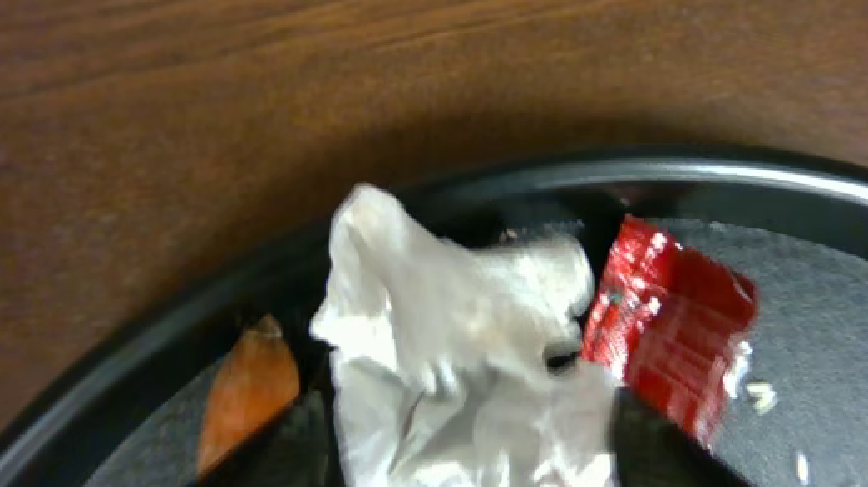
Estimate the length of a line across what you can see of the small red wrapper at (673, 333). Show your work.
Physical size ≈ 3.1 cm
Edge pixels: (598, 296), (733, 363)
Size in pixels = √((733 - 598)² + (363 - 296)²) = 151 px
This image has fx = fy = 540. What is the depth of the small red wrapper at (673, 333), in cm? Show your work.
Depth = focal length × physical size / size in pixels = 540 × 3.1 / 151 = 11.1 cm
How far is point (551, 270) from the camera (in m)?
0.12
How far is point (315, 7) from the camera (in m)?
0.13
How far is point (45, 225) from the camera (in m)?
0.13
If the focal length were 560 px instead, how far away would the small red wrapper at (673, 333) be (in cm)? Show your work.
Depth = focal length × physical size / size in pixels = 560 × 3.1 / 151 = 11.5 cm
